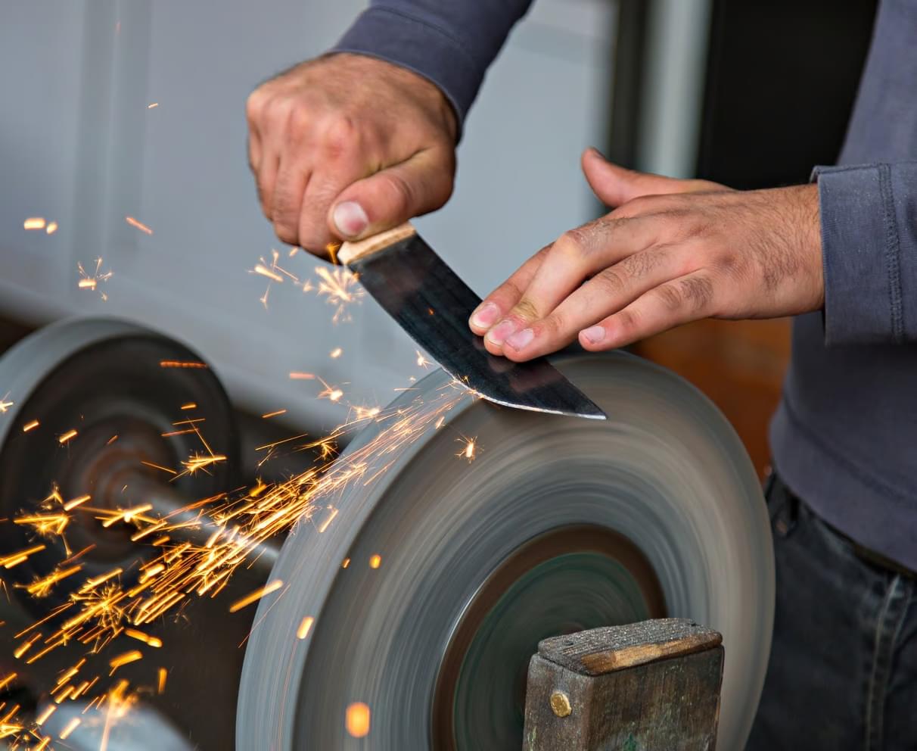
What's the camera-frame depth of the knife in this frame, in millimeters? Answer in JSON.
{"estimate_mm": 875}
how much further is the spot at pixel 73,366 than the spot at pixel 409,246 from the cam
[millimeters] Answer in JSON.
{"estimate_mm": 207}
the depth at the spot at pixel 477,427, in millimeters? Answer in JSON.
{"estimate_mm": 829}
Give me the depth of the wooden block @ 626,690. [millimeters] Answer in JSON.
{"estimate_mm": 812}
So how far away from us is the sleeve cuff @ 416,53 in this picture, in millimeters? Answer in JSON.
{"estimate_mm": 1036}
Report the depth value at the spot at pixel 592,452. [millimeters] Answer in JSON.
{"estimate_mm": 864}
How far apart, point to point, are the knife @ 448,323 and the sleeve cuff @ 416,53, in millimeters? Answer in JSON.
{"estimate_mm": 224}
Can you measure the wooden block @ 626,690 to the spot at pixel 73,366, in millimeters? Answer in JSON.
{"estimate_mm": 484}
